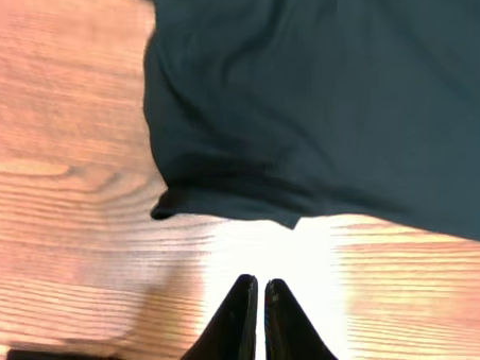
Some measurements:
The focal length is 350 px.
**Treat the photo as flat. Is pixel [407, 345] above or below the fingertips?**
below

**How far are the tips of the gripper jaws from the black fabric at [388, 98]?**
approximately 24.9 cm

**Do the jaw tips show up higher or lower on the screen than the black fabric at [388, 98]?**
lower

